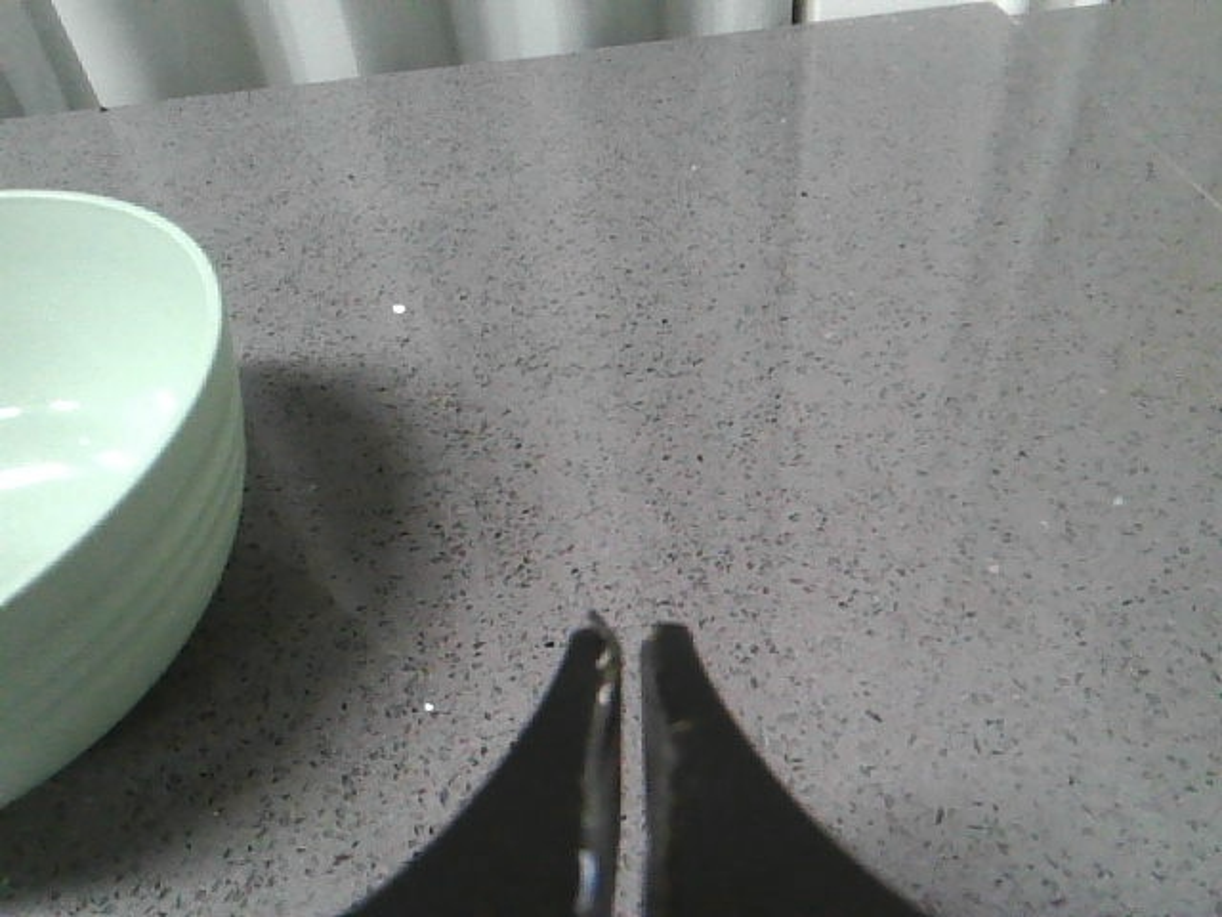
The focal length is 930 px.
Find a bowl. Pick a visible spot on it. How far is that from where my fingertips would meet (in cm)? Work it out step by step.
Where the fingertips would meet: at (623, 692), depth ≈ 11.7 cm
Bowl: at (121, 400), depth ≈ 30.6 cm
Forward = object depth - fingertip depth = 30.6 - 11.7 = 18.9 cm
Right of the fingertips ≈ -16.2 cm
Down from the fingertips ≈ -4.4 cm
Total distance = √(forward² + right² + down²) = √(18.9² + (-16.2)² + (-4.4)²) = 25.3 cm
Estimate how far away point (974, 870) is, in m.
0.212
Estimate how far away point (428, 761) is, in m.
0.241
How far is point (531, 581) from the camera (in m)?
0.281
